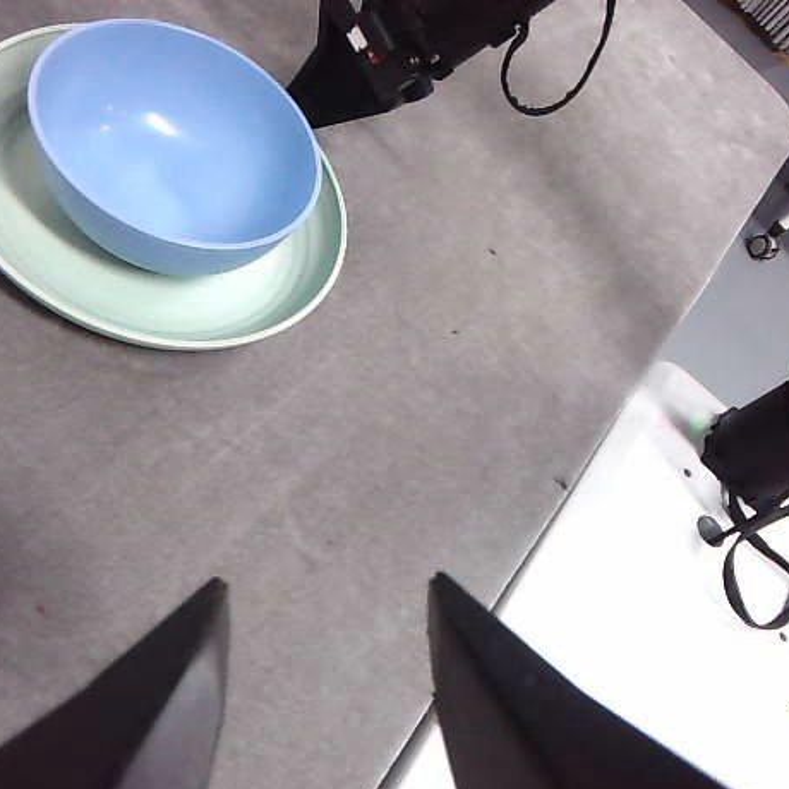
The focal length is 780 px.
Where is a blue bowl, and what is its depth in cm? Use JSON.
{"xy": [179, 153], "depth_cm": 42.1}
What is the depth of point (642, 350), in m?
0.520
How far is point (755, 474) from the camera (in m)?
0.463
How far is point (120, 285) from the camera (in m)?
0.372
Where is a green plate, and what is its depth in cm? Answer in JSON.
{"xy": [115, 299], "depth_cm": 36.7}
